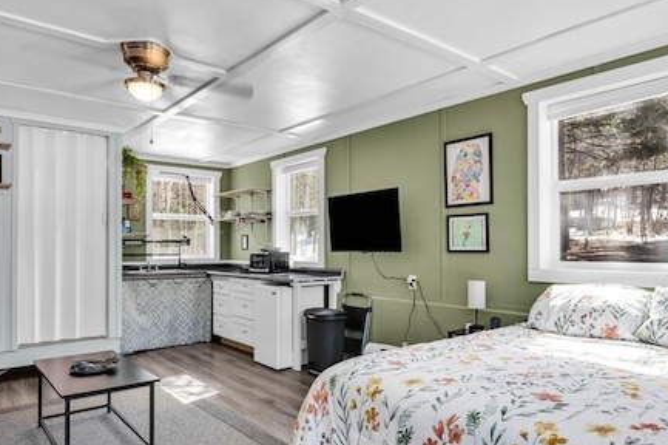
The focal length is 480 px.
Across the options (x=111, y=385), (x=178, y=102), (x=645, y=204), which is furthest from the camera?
(x=178, y=102)

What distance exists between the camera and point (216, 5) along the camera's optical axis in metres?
2.52

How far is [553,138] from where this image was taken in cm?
361

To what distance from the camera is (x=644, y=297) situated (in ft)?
8.86

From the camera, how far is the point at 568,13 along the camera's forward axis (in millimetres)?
2665

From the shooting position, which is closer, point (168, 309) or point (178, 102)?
point (178, 102)

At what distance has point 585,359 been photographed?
2.16 meters

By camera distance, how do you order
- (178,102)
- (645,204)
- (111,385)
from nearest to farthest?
(111,385)
(645,204)
(178,102)

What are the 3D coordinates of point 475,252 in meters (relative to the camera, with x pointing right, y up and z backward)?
(1.19, -0.26, -3.97)

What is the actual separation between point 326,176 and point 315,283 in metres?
1.28

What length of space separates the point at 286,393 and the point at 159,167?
3.98 m

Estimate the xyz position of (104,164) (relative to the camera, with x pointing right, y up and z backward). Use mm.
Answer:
(-2422, 602, -5060)

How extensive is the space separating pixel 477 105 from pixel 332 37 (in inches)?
64.1

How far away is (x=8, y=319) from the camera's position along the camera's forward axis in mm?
4399

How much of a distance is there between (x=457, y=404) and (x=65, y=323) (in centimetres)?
450

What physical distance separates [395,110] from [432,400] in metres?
3.40

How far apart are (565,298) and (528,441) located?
1874 mm

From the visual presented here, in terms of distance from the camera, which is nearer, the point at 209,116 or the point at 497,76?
the point at 497,76

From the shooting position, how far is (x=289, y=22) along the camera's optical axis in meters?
2.73

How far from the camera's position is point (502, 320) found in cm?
373

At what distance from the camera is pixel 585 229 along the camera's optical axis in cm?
344

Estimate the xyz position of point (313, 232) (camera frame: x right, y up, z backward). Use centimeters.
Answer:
(-24, -13, -581)

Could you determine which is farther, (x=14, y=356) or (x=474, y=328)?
(x=14, y=356)
